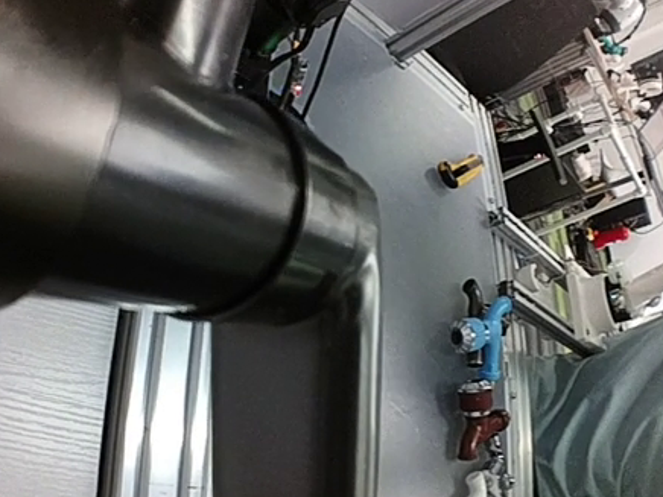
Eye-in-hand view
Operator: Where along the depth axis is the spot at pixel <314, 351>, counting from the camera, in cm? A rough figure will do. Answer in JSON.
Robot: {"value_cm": 7}
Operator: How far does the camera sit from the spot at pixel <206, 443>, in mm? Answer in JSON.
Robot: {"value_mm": 320}
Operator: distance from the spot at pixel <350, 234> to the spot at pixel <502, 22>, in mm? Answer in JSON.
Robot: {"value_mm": 1438}
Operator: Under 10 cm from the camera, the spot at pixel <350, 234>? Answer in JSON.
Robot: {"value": true}
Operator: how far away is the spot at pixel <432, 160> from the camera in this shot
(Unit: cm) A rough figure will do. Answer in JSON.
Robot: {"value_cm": 68}
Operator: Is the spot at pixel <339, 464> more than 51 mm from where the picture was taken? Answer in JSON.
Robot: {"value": true}
